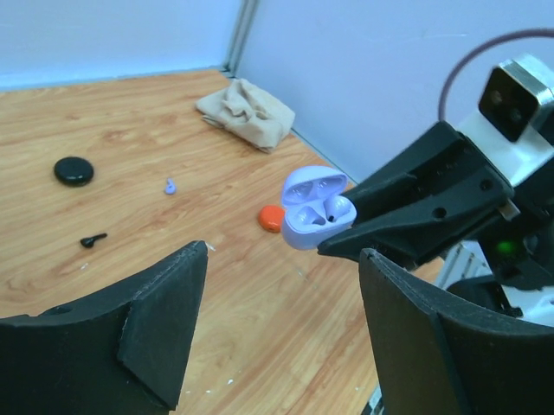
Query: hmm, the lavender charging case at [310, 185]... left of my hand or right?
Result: Right.
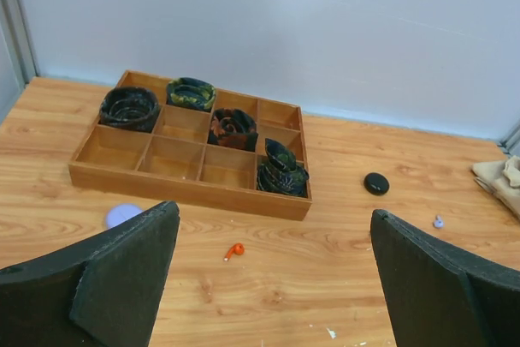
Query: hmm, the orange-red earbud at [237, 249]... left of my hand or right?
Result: Left.
